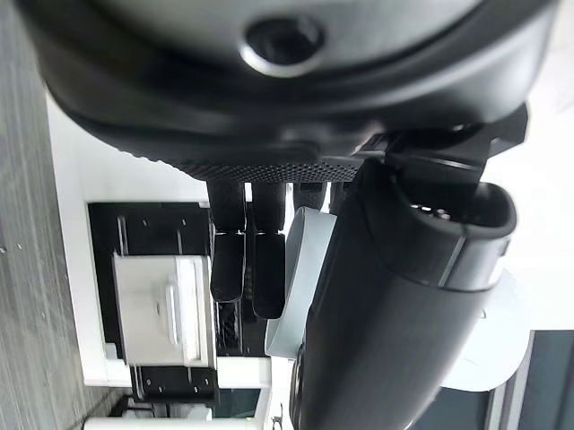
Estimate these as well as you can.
Who is nearer to the camera, the spot at (396, 250) or the spot at (476, 369)?
A. the spot at (396, 250)
B. the spot at (476, 369)
-> A
At what distance from the camera does the spot at (355, 207) appear?
A. 144 mm
B. 73 mm
C. 285 mm
-> B
Can you tell how far the spot at (474, 185) is from the camera?
A. 63 mm
B. 41 mm
C. 27 mm
-> A
Who's closer to the camera, the spot at (339, 386) or the spot at (416, 291)?
A. the spot at (416, 291)
B. the spot at (339, 386)
-> A
How far do you reckon the spot at (448, 324) is from the spot at (355, 207)?
A. 38 mm
B. 18 mm
-> A
